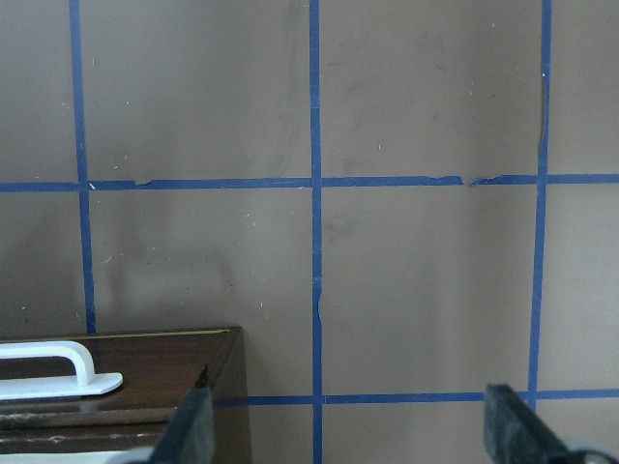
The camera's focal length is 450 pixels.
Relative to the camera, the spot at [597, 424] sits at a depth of 19.7in.
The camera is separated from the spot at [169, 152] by 18.3in.
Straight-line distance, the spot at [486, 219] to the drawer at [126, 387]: 14.9in.
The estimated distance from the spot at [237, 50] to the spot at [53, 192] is 9.5in.
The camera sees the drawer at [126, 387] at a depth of 14.0in.
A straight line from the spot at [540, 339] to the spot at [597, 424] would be 4.8in long.
